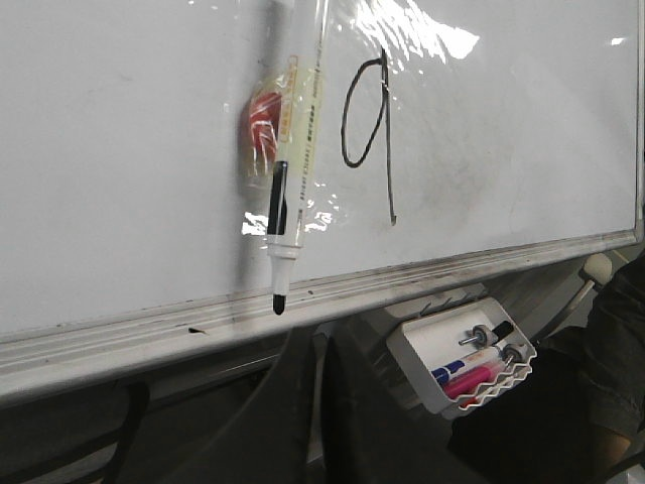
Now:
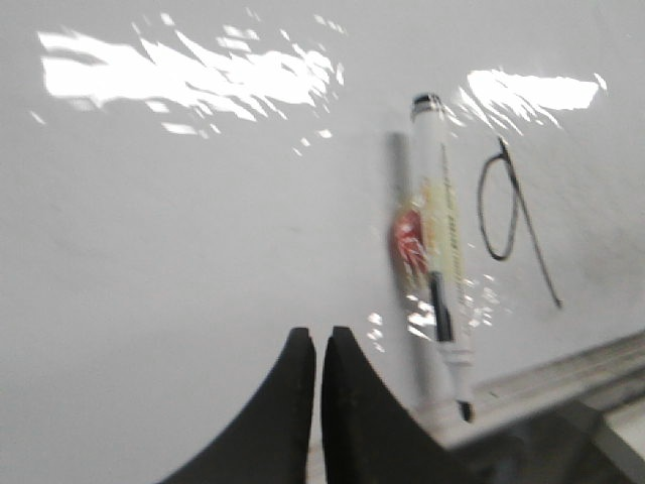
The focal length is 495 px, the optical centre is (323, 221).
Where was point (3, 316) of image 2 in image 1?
out of view
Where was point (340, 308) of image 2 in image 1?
[164, 179]
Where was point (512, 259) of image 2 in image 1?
[363, 168]
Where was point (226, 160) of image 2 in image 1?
out of view
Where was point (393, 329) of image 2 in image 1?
[223, 214]
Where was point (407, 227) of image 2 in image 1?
[264, 108]
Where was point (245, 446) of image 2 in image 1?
on the gripper
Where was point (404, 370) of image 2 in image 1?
[227, 257]
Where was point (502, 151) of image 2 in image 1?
[381, 57]
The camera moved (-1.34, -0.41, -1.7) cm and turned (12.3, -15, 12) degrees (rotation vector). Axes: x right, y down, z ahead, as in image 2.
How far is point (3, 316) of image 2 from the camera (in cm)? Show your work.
In image 1: out of view, so can't triangulate
Depth ≈ 15.9 cm
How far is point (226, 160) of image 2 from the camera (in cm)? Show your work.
In image 1: out of view, so can't triangulate
Depth ≈ 20.4 cm
